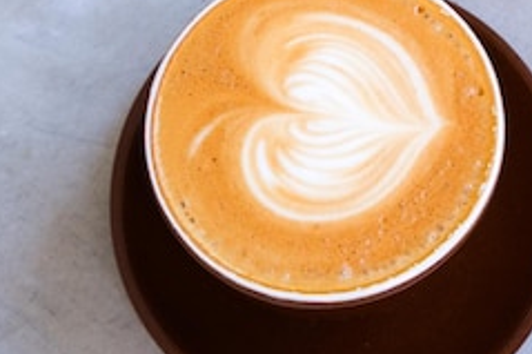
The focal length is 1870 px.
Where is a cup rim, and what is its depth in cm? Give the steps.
Pixel: (379, 286)
Edge pixels: (143, 139), (499, 161)
Apparent size = √((499 − 143)² + (161 − 139)²) = 357 px
True size ≈ 10.0 cm
Distance = focal length × true size / apparent size = 1870 × 10.0 / 357 = 52.4 cm
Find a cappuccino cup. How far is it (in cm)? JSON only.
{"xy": [323, 130], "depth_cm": 54.7}
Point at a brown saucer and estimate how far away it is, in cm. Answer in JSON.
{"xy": [379, 335], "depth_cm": 55.2}
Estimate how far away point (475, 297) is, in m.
0.559
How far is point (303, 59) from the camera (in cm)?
55.9
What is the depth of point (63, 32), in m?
0.664
